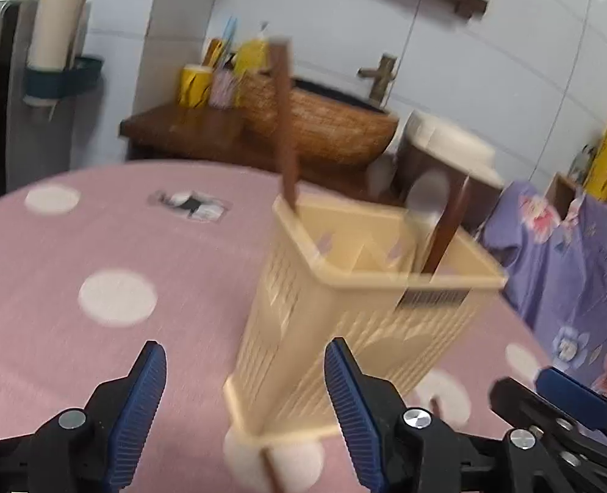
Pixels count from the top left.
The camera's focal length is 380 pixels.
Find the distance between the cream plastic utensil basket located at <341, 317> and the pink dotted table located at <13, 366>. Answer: roughly 232 mm
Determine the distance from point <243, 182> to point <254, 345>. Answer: roughly 414 mm
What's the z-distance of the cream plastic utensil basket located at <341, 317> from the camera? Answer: roughly 167 mm
